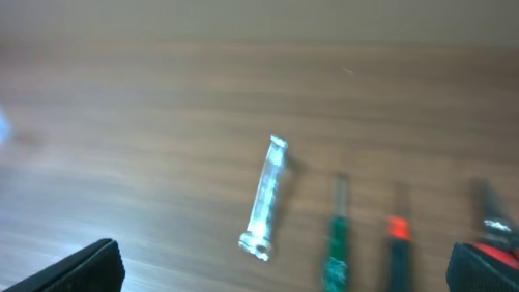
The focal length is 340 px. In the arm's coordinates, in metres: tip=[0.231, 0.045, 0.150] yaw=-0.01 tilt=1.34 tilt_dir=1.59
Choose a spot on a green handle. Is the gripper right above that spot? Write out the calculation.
Green handle: pixel (335, 269)
Where the gripper would land: below the image
Offset right in the image ≈ 0.020 m
Offset up in the image ≈ 0.083 m
Image right, in the arm's axes = (cos(yaw), sin(yaw)) = (cos(-0.01), sin(-0.01)) = (1.000, -0.010)
Image up, in the arm's axes = (-sin(yaw), cos(yaw)) = (0.010, 1.000)
Move = offset right × image right + offset up × image up = 0.020 × (1.000, -0.010) + 0.083 × (0.010, 1.000) = (0.021, 0.083) m
Goal = tip + move = (0.231, 0.045) + (0.021, 0.083) = (0.252, 0.128) m
Distance to move = √(0.021² + 0.083²) = 0.086 m
Lined up (within 0.02 m)? 0.086 ≥ 0.02, so no
